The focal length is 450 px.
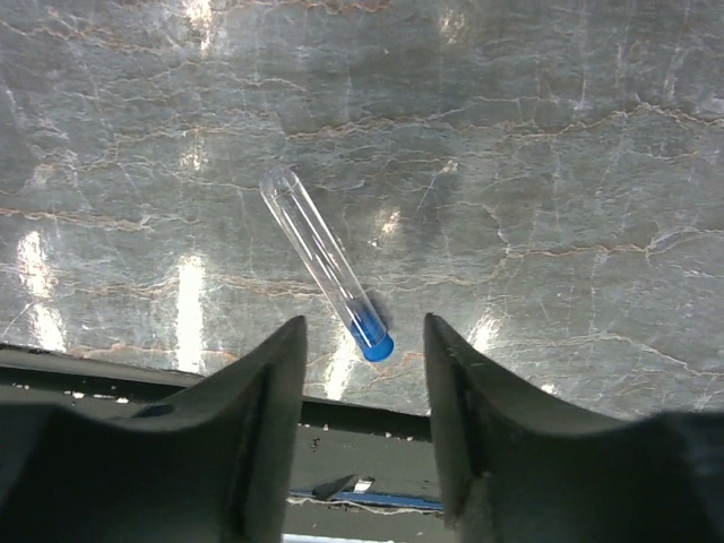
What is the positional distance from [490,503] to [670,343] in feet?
0.546

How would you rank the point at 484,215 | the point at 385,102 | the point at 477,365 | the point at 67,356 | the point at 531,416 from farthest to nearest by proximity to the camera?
the point at 67,356 > the point at 484,215 > the point at 385,102 > the point at 477,365 > the point at 531,416

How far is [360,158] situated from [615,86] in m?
0.077

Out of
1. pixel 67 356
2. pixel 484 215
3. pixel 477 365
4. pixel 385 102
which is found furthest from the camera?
pixel 67 356

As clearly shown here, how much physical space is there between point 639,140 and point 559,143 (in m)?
0.025

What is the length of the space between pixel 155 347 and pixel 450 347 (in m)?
0.131

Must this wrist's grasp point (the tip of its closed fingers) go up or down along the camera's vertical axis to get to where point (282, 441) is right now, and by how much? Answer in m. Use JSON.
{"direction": "down", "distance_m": 0.024}

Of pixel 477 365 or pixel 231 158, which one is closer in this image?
pixel 477 365

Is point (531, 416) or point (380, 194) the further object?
point (380, 194)

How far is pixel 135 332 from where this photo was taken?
17.8 centimetres

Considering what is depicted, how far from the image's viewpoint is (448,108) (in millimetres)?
129

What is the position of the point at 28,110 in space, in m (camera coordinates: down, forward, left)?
(-0.046, 0.125, 0.097)

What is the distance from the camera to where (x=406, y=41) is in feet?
0.385

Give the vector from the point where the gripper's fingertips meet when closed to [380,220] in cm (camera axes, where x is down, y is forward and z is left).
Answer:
(-3.7, 0.1, -0.6)

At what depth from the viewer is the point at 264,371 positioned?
0.098m

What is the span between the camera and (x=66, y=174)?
137mm

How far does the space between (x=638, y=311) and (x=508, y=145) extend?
0.322 ft

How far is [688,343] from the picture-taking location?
0.193 meters

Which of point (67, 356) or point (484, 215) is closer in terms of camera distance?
point (484, 215)

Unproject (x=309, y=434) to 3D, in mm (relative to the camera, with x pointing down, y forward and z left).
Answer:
(82, 224, 30)

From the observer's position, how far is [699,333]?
0.189m

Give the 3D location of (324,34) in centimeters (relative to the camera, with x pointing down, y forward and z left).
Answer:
(-6.3, 11.6, 1.2)

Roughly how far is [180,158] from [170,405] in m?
0.084

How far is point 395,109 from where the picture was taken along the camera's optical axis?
12.8 centimetres

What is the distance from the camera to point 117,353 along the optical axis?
0.610 feet

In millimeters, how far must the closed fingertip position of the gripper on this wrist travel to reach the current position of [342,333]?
34

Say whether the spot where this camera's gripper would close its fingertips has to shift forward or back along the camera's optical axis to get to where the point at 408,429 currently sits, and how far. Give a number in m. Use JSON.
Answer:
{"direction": "forward", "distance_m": 0.077}
